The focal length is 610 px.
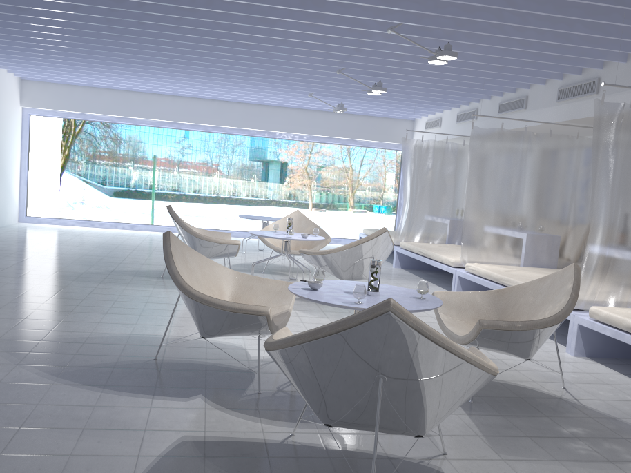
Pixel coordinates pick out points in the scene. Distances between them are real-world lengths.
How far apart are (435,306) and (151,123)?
895 centimetres

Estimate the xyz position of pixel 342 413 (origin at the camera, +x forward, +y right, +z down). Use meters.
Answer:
(2.18, 0.10, 0.63)

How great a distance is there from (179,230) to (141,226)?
5.18 metres

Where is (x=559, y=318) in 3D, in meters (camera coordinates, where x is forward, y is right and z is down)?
(3.22, 1.28, 0.43)

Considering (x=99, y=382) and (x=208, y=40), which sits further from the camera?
(x=208, y=40)

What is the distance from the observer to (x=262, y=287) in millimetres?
3816

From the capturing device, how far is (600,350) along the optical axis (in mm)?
4538

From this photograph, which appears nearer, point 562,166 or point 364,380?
point 364,380

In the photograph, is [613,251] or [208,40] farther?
[208,40]

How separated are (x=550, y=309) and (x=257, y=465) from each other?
2034mm

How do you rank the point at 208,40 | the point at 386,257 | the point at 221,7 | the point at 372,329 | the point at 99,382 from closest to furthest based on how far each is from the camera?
the point at 372,329, the point at 99,382, the point at 221,7, the point at 386,257, the point at 208,40

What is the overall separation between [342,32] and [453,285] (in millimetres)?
2921

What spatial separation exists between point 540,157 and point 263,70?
141 inches

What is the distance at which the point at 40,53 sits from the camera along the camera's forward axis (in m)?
7.79

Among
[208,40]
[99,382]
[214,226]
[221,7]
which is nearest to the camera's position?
[99,382]

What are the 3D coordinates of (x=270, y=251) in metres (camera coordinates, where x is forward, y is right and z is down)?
(9.65, -0.70, 0.23)

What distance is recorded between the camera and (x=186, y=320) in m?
4.56

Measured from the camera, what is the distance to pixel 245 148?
12886mm

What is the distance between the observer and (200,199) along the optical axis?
12.8m

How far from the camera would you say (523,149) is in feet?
21.9

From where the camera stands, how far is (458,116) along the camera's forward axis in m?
9.51

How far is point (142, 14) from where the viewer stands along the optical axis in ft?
18.5

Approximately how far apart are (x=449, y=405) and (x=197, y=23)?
185 inches
